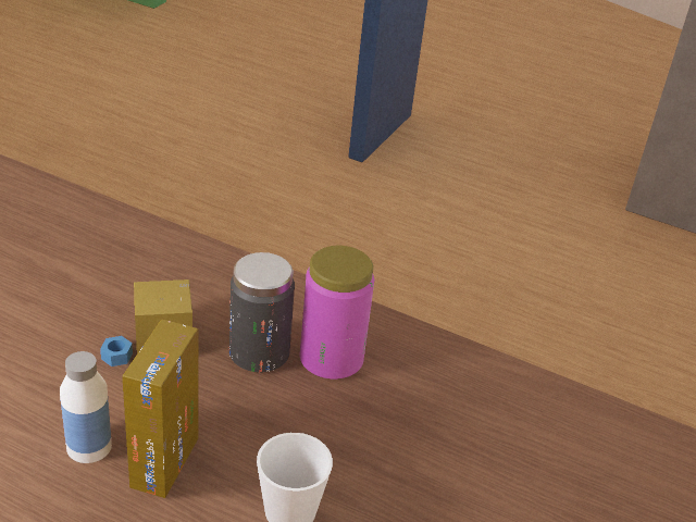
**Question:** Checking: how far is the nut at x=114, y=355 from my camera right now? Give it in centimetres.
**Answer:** About 113.9 centimeters

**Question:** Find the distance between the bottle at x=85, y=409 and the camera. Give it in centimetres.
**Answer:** About 98.3 centimeters

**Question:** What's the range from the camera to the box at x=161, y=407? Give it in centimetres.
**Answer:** About 92.3 centimeters

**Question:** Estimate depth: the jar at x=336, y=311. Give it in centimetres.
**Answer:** About 109.3 centimeters

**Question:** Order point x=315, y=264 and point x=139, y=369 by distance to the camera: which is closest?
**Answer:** Point x=139, y=369

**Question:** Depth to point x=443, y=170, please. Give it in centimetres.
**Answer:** About 283.5 centimeters

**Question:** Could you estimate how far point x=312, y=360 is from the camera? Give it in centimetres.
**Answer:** About 115.0 centimeters

